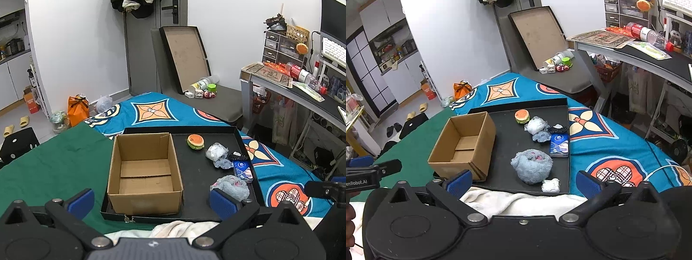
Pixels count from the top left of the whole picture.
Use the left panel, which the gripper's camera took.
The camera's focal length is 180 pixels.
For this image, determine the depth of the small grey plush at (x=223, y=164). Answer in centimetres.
Roughly 49.7 centimetres from the viewpoint.
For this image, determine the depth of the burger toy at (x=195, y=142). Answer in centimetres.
Roughly 55.8 centimetres from the viewpoint.
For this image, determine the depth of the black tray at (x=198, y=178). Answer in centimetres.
Roughly 48.9 centimetres from the viewpoint.
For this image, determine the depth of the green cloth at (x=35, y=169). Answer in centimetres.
Roughly 54.3 centimetres from the viewpoint.
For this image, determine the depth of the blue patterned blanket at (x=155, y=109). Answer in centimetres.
Roughly 78.5 centimetres from the viewpoint.
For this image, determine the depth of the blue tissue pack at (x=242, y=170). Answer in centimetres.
Roughly 46.9 centimetres from the viewpoint.
